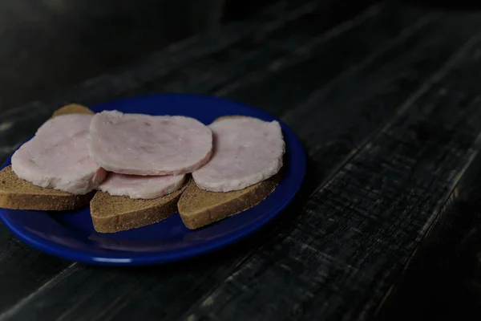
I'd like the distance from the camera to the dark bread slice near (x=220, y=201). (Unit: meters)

0.596 meters.

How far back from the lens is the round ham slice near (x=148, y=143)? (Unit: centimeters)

64.4 centimeters.

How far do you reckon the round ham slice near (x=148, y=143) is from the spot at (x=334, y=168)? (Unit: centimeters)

18.0 centimeters.

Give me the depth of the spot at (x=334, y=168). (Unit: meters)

0.714 meters.

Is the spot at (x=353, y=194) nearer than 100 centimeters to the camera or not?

Yes.

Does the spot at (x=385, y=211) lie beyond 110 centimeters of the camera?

No.

